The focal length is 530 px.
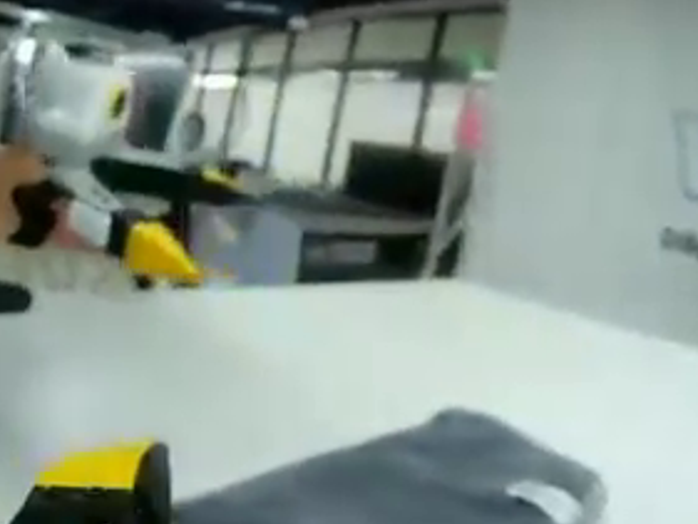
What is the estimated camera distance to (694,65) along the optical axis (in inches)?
85.94

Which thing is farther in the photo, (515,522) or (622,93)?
(622,93)

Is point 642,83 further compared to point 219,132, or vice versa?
point 219,132

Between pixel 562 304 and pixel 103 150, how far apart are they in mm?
2753

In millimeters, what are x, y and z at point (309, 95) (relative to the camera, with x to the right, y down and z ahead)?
(-419, -1586, 4903)

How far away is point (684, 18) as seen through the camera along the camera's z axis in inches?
86.05

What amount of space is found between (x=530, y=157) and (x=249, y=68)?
3.865 m

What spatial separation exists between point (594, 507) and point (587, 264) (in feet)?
8.388

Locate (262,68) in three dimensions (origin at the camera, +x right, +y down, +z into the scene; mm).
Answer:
(-1010, -2070, 5427)

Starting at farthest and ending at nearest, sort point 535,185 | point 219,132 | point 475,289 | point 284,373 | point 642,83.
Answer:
point 219,132
point 535,185
point 642,83
point 475,289
point 284,373

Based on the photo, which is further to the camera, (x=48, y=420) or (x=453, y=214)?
(x=453, y=214)

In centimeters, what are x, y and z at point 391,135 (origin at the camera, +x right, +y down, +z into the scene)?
(33.7, -104.5, 425.9)

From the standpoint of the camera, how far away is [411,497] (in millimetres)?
329

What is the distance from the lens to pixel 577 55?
8.460ft

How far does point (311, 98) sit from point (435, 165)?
71.78 inches

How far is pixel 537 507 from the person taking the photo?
1.047ft

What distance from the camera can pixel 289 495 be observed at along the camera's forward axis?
1.055 ft

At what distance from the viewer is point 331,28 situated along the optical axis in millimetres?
4756

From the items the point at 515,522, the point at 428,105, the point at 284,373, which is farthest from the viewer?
the point at 428,105

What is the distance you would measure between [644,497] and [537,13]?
2.992 meters

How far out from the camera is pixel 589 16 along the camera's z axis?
2513 millimetres

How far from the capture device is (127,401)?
44.2cm

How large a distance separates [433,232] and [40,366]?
8.734 feet
